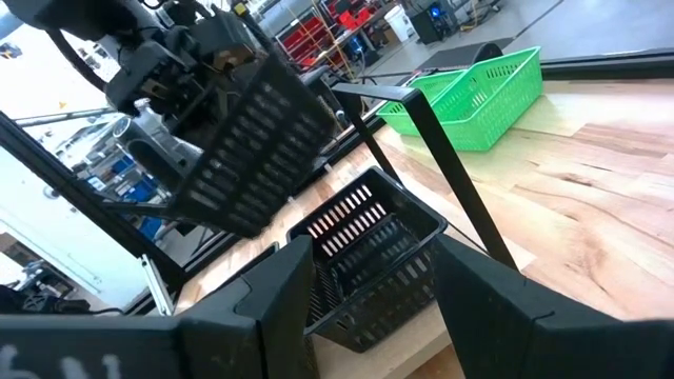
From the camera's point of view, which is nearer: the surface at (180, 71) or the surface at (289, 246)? the surface at (289, 246)
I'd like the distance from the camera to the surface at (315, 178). 0.78 meters
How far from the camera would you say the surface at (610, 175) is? 0.29 meters
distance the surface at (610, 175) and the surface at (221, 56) 0.37 meters
